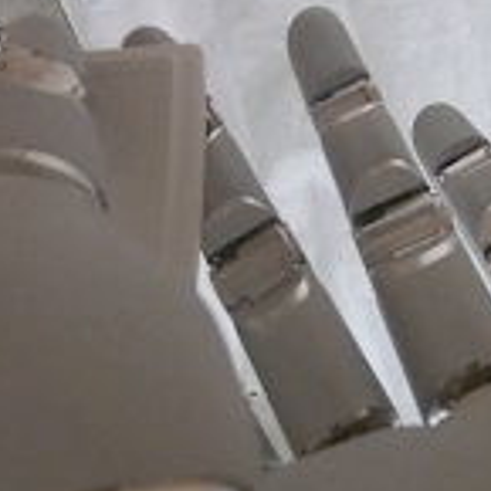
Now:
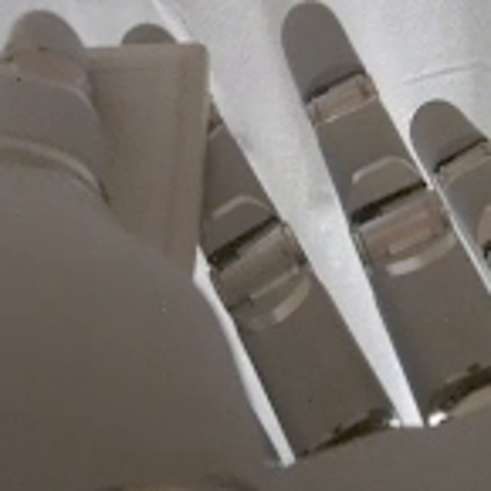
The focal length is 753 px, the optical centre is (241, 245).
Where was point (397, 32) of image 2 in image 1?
out of view
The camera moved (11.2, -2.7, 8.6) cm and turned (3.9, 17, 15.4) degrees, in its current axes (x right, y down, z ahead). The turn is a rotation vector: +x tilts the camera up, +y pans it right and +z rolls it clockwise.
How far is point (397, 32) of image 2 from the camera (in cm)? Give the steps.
In image 1: out of view, so can't triangulate
Depth by eye ≈ 54.6 cm
